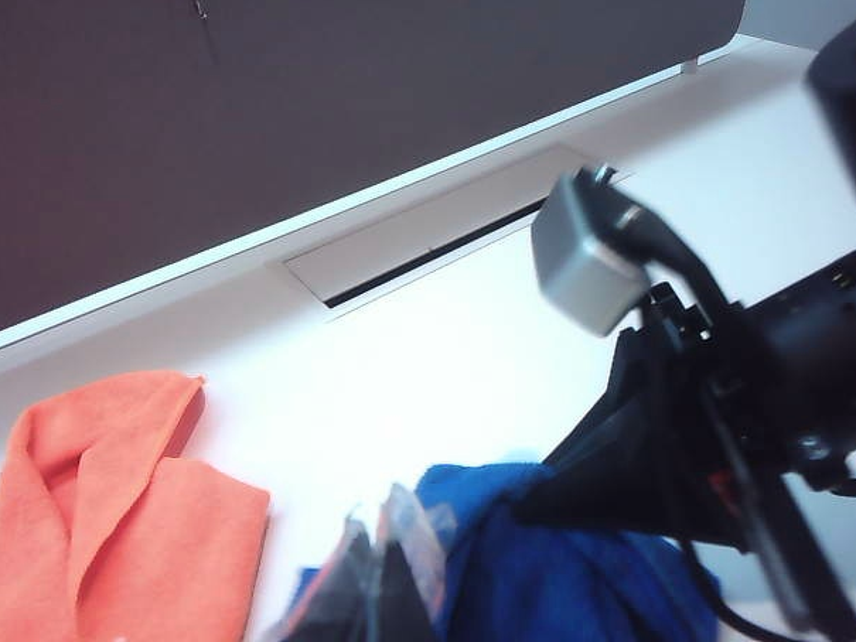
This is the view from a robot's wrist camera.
Q1. Is the orange cloth at column 113, row 516 left or right of the gripper, and by how much?
[A] left: 17.8 cm [B] right: 17.8 cm
A1. A

Q2. Quick check: fingertips to the orange cloth at column 113, row 516, along the approach axis, how far?
[A] 4.7 cm [B] 9.7 cm [C] 19.9 cm [D] 2.3 cm
A2. C

